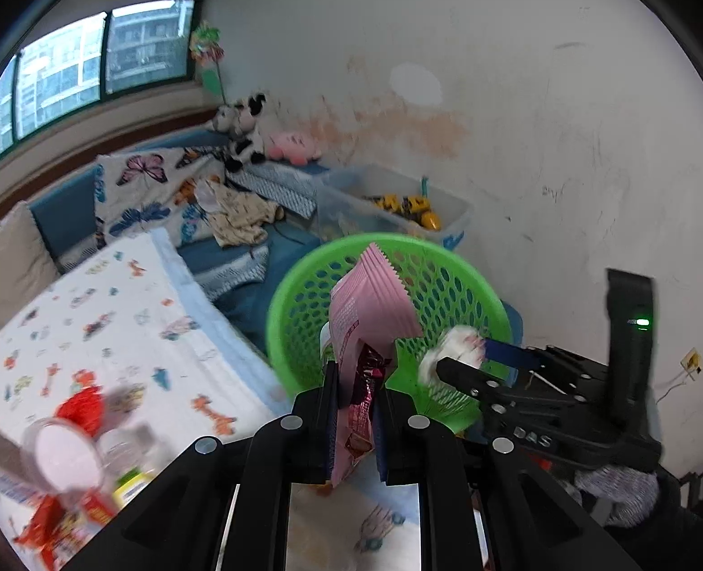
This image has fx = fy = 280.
The point at column 248, row 451 has a depth from the camera of 65 millimeters.
In this image, the depth of the point at column 311, row 479 is roughly 61 millimeters.
The point at column 395, row 71 is at a depth of 714 millimeters.
The camera is separated from the point at column 422, row 150 by 818 millimeters.
In this image, the depth of the point at column 423, row 460 is roughly 61 millimeters.
The point at column 423, row 460 lies at a distance from the point at column 311, row 479 of about 31 millimeters.
